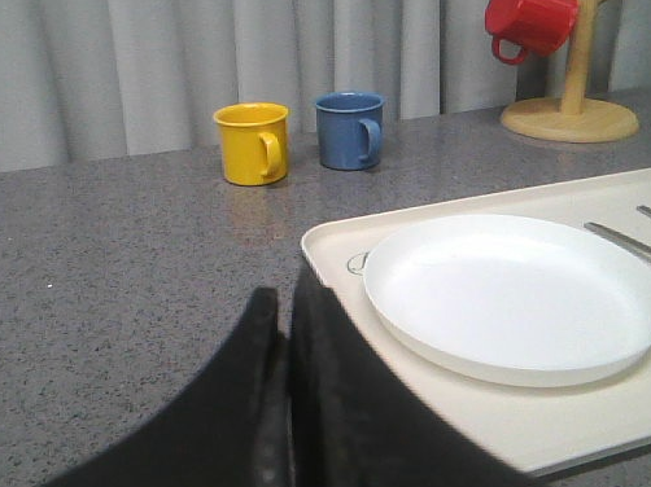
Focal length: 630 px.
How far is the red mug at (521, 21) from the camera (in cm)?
68.2
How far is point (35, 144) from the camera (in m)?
0.720
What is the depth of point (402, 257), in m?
0.467
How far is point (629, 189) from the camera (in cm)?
57.6
